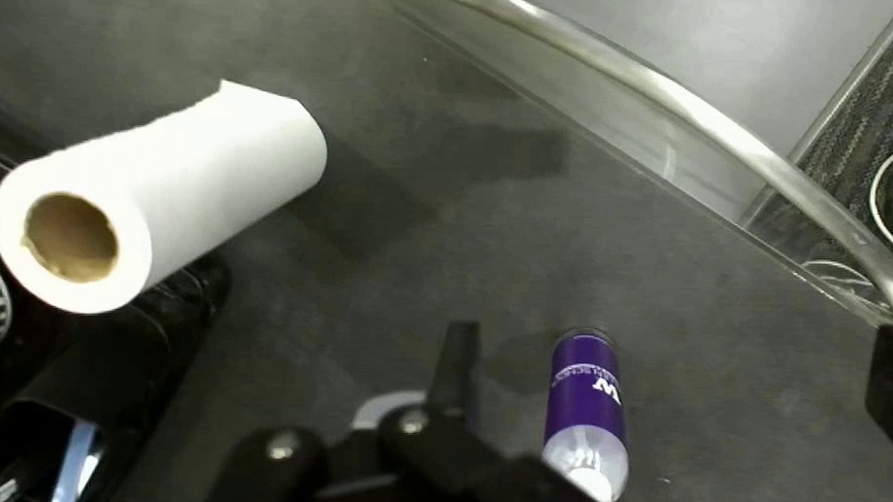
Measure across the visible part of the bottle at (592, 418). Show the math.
Real size ≈ 4.5 cm
Endpoints: (545, 418), (624, 418)
Size in the image = 624 − 545 = 79 px
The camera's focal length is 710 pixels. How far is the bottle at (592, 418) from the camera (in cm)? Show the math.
Depth = focal length × real size / size in the image = 710 × 4.5 / 79 = 40.4 cm
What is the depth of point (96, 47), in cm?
46.6
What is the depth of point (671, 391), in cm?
52.6
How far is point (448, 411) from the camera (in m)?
0.12
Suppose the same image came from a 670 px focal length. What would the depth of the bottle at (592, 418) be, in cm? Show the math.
Depth = focal length × real size / size in the image = 670 × 4.5 / 79 = 38.2 cm
